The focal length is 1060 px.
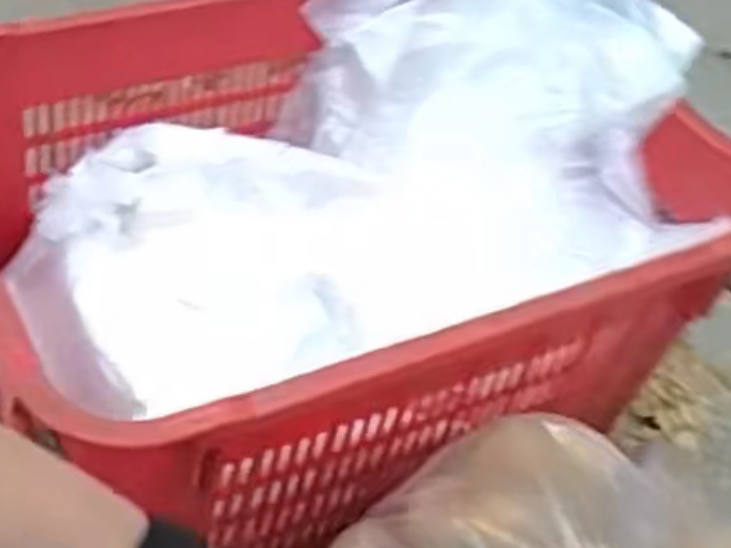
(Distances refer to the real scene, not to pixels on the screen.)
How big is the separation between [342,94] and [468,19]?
0.445 feet

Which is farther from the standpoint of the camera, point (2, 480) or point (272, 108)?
point (272, 108)

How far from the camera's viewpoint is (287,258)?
91.6cm

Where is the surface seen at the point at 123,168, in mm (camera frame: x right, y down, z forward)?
(-214, -93, 911)

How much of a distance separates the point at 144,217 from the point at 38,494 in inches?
23.60

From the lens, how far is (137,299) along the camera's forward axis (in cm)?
88.0

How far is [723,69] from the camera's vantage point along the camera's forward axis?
1.507 m

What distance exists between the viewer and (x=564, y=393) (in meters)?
0.826

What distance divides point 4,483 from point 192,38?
2.176 feet

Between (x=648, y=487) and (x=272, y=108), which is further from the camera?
(x=272, y=108)

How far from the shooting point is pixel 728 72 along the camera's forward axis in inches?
59.35

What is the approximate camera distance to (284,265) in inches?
35.97

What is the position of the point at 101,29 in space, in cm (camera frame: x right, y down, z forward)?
(-22.3, -20.7, 86.5)

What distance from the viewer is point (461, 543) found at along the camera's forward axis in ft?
2.019

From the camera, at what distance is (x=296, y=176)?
3.072 feet

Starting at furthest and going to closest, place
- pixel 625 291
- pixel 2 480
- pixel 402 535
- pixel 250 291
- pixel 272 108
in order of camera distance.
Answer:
1. pixel 272 108
2. pixel 250 291
3. pixel 625 291
4. pixel 402 535
5. pixel 2 480

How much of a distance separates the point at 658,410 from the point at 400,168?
338mm

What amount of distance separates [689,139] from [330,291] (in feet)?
1.032

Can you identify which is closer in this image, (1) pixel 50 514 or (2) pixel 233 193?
(1) pixel 50 514

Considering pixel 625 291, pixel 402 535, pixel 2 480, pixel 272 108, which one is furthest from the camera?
pixel 272 108

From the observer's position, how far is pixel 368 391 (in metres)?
0.645

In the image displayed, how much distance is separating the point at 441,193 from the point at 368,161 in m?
0.077

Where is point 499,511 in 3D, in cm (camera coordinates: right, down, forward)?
(7.4, 13.4, 62.0)
